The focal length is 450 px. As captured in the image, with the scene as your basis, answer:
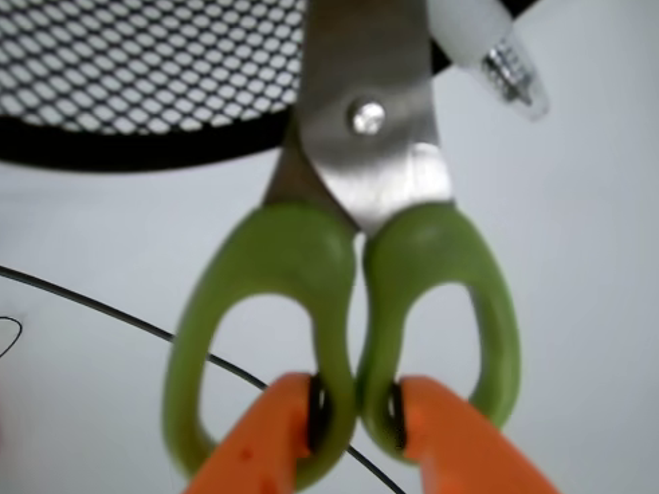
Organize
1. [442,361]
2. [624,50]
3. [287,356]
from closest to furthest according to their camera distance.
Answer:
[624,50]
[442,361]
[287,356]

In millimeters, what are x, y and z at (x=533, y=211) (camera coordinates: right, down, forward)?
(146, -25, 321)

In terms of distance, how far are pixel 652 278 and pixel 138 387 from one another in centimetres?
57.7

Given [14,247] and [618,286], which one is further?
[14,247]

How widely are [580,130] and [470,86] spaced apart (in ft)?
0.27

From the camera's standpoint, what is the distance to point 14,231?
1.249 feet

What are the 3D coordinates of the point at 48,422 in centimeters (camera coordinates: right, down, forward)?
(-43.2, 27.2, 71.9)

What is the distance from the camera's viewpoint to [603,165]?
299 mm

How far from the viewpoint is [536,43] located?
310 mm

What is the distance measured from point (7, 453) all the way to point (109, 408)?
328mm

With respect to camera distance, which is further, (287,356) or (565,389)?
(287,356)

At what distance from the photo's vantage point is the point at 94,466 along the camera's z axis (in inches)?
26.72

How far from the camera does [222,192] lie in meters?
0.45

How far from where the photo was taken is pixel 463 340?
1.179 ft

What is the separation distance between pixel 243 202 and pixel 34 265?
8.70 inches

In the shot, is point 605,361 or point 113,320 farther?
point 113,320

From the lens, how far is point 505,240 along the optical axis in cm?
33.4

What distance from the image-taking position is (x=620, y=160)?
0.966 ft

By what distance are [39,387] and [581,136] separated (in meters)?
0.79

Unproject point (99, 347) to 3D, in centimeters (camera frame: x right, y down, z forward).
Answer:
(-30.7, 13.5, 62.8)

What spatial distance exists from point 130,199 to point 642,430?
1.418 ft

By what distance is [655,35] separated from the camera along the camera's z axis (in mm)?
280

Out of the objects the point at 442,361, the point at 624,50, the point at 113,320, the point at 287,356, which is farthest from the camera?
the point at 113,320
